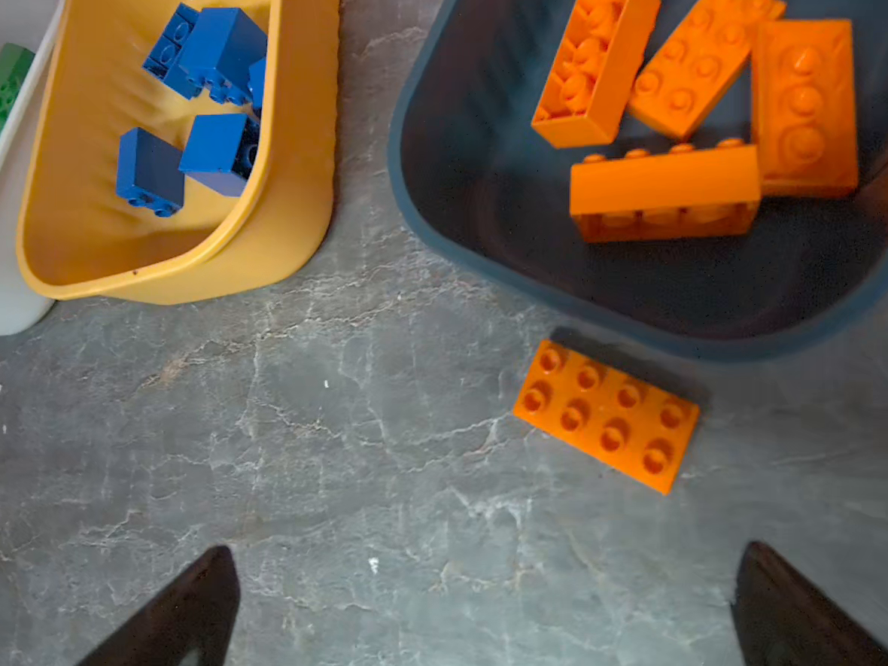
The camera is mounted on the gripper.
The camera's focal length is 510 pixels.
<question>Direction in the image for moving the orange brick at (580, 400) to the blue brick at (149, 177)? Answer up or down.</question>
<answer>up</answer>
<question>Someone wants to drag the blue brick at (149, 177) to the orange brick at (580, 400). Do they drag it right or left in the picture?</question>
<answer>right</answer>
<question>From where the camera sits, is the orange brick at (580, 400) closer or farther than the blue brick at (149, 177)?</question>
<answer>closer</answer>
